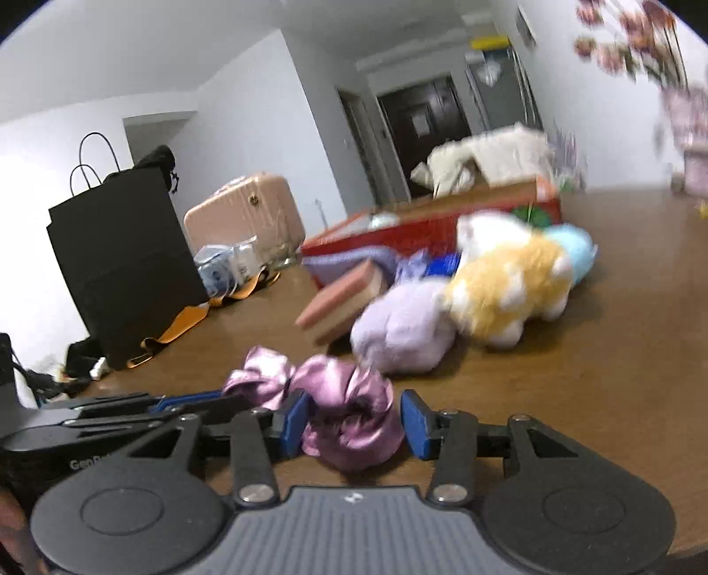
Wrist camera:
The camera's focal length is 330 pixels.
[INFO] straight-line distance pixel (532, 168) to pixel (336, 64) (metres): 3.470
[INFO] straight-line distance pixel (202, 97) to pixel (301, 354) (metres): 3.908
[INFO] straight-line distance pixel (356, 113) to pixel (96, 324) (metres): 4.181
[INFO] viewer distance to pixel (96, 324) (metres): 0.437
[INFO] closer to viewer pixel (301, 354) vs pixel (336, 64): pixel (301, 354)
